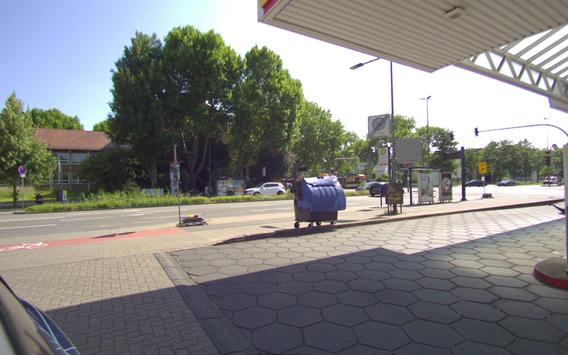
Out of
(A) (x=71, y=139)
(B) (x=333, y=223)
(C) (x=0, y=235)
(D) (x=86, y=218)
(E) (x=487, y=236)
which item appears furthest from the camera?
(A) (x=71, y=139)

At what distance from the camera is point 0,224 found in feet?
44.2

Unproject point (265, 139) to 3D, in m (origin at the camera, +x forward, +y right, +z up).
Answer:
(41.88, -2.05, 5.06)

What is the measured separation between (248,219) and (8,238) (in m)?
8.24

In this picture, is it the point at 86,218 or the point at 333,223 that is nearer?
the point at 333,223

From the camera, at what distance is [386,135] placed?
13.4 m

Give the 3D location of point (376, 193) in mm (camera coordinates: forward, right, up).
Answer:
(30195, 9862, -1724)

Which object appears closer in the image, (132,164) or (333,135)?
(132,164)

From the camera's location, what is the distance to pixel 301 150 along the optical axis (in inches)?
2934

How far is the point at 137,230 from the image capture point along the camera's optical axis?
1051 centimetres

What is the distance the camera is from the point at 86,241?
8199 mm

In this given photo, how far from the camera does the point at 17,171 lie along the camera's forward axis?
23.7m

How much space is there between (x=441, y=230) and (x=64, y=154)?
210 feet

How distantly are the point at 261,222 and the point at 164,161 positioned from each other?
35979mm

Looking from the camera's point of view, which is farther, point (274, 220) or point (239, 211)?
point (239, 211)

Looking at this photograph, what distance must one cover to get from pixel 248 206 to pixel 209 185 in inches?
898

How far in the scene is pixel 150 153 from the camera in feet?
115

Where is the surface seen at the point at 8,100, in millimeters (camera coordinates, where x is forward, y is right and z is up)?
(22999, -21136, 5755)

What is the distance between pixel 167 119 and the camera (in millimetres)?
36122

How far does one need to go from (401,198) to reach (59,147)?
63.0 m

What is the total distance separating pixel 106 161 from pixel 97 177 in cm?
260

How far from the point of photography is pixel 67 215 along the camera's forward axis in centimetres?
1678

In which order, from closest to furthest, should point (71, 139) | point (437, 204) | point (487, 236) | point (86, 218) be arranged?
point (487, 236) < point (86, 218) < point (437, 204) < point (71, 139)
